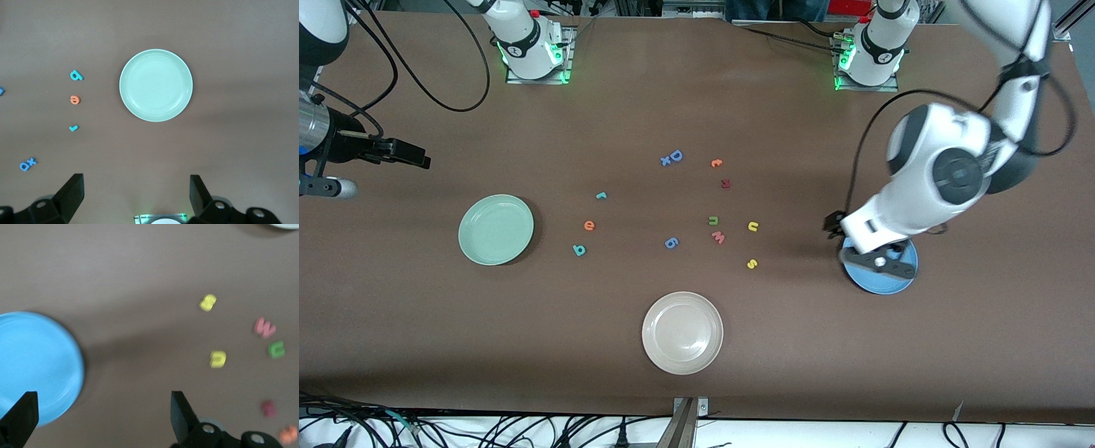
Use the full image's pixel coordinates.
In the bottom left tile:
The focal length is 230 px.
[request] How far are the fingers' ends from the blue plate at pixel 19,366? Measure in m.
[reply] About 0.272 meters straight-line.
